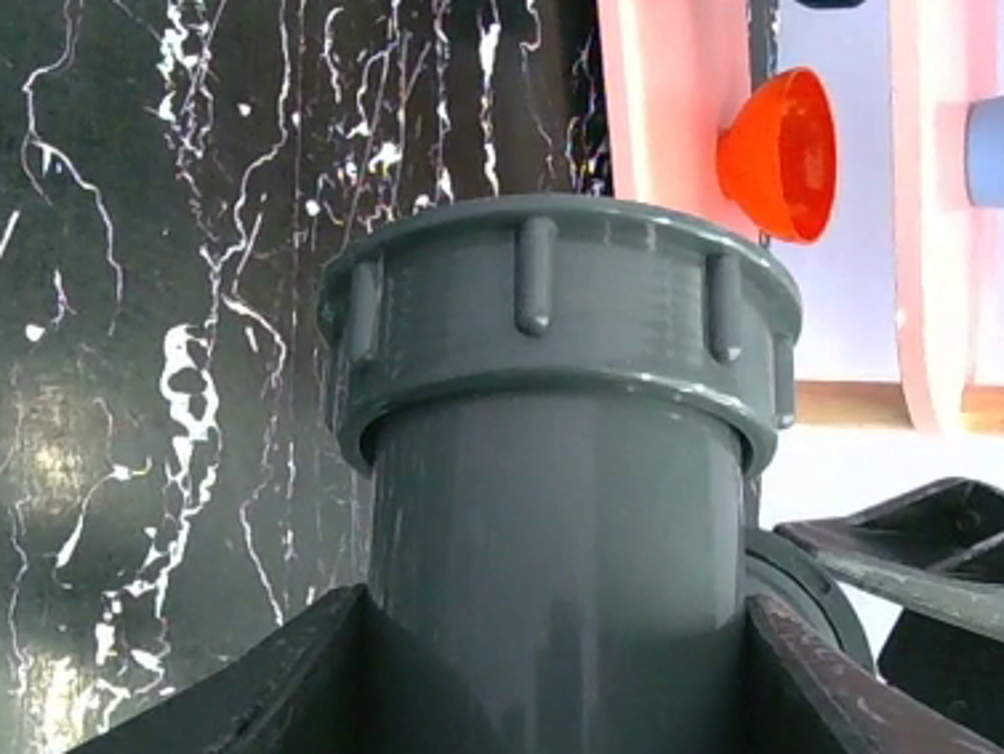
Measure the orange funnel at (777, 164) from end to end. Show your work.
True span: about 10.2 cm
Endpoints: (777, 75), (777, 238)
Apparent span = 238 - 75 = 163 px
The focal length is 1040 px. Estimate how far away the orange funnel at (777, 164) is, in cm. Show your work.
Distance = focal length * true span / apparent span = 1040 * 10.2 / 163 = 65.1 cm
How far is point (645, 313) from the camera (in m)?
0.121
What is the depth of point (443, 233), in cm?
12.4
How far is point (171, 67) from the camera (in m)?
0.377
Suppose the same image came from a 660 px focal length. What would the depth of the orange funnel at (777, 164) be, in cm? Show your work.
Distance = focal length * true span / apparent span = 660 * 10.2 / 163 = 41.3 cm
